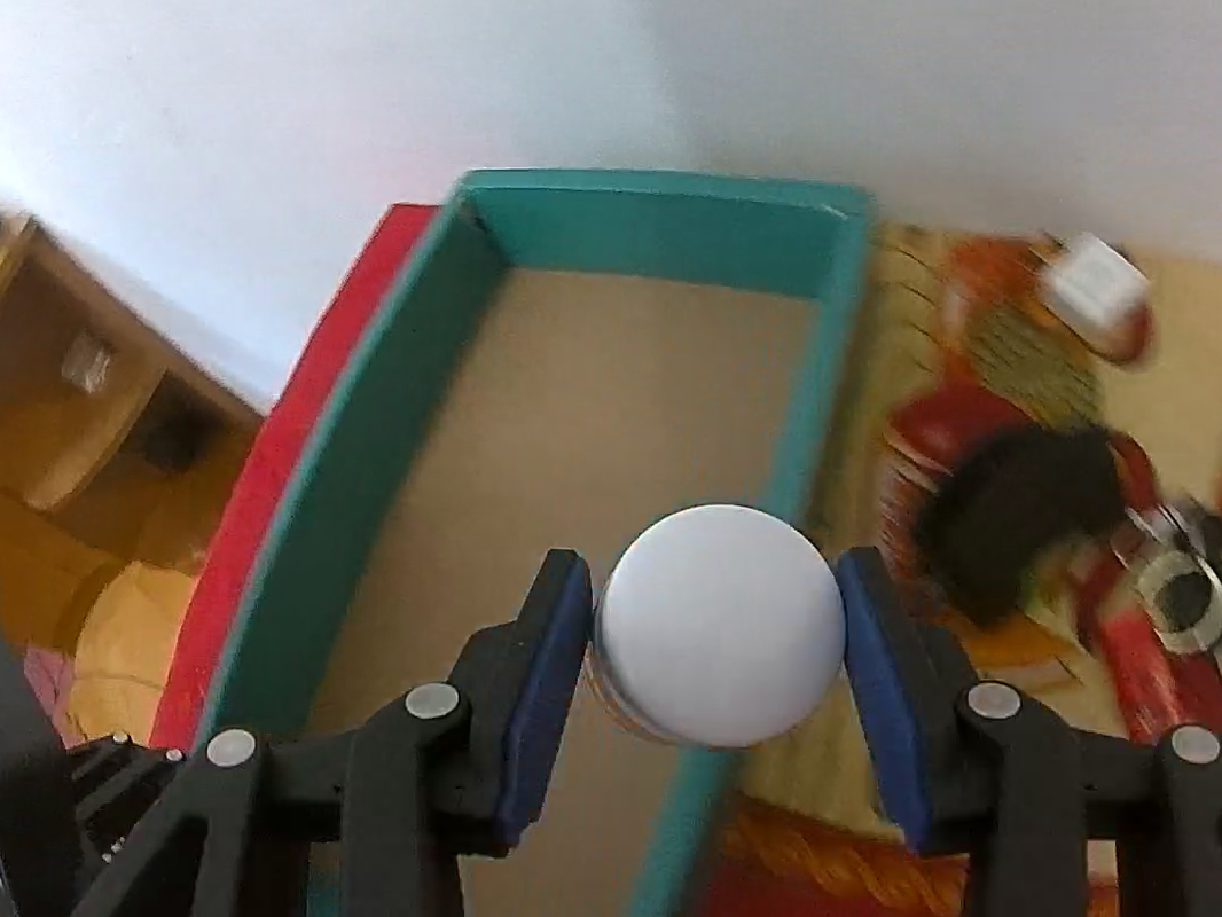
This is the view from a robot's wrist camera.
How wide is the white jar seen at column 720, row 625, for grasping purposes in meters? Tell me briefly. Approximately 0.039 m.
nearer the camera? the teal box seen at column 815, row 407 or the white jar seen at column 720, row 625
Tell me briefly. The white jar is nearer.
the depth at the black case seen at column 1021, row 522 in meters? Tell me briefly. 0.193 m, roughly.
